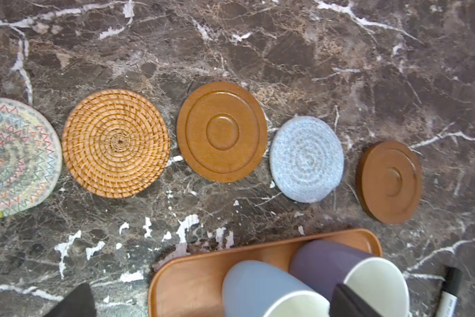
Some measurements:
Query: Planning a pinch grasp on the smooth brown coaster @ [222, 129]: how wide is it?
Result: Roughly 10.8 cm
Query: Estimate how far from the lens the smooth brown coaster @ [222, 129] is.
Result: Roughly 29.0 cm
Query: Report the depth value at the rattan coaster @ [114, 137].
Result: Roughly 26.0 cm
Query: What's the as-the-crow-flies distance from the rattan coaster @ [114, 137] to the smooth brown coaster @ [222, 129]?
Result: Roughly 11.9 cm
